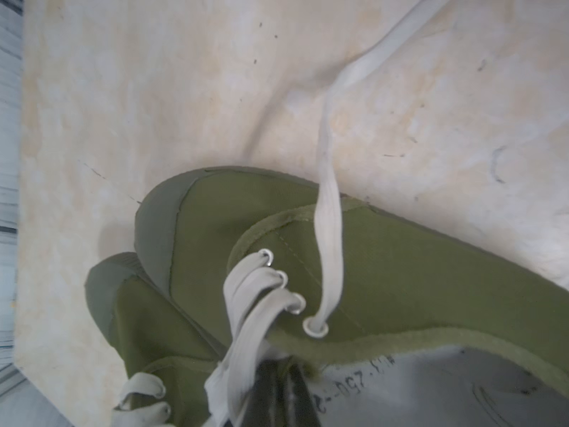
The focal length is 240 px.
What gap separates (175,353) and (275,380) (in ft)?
0.370

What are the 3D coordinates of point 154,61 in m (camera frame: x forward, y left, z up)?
(0.159, 0.088, 0.095)

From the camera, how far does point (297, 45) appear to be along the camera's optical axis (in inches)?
5.23

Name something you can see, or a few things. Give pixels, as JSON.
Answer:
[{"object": "white laces", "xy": [328, 221]}]

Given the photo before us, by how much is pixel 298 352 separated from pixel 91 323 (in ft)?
0.981

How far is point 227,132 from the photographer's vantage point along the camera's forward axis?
156 millimetres

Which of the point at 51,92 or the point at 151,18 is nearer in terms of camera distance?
the point at 151,18

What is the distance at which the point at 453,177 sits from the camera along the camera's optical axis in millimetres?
127

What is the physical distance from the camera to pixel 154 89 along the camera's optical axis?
0.539 feet

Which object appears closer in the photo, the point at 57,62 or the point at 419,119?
the point at 419,119

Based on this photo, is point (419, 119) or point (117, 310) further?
point (117, 310)

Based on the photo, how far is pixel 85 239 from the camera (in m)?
0.225

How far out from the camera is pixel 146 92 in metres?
0.167

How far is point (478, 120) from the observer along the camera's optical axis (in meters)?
0.119

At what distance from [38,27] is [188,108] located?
0.487 ft

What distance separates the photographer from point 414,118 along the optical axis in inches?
4.95

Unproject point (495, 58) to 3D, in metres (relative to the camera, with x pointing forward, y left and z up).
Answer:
(0.113, -0.091, 0.063)

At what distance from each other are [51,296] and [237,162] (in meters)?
0.301
